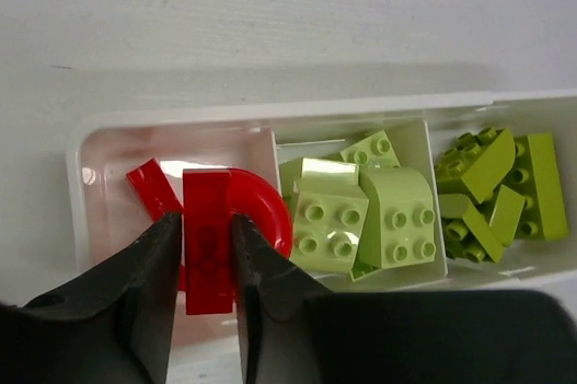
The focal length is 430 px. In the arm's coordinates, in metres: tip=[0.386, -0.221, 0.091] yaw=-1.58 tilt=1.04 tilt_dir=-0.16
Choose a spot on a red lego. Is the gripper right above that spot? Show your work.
Red lego: at (206, 186)
Where the gripper would land: (212, 222)
Error right in the picture ≈ -0.004 m
Error up in the picture ≈ 0.011 m
Picture right, in the arm's axes = (cos(yaw), sin(yaw)) = (cos(-1.58), sin(-1.58)) = (-0.009, -1.000)
Picture up, in the arm's axes = (-sin(yaw), cos(yaw)) = (1.000, -0.009)
Move = error right × picture right + error up × picture up = -0.004 × (-0.009, -1.000) + 0.011 × (1.000, -0.009) = (0.011, 0.004) m
Goal = tip + move = (0.386, -0.221) + (0.011, 0.004) = (0.397, -0.217) m
Length of the move = √(0.011² + 0.004²) = 0.012 m
Lined up (within 0.02 m)? 0.012 < 0.02, so yes
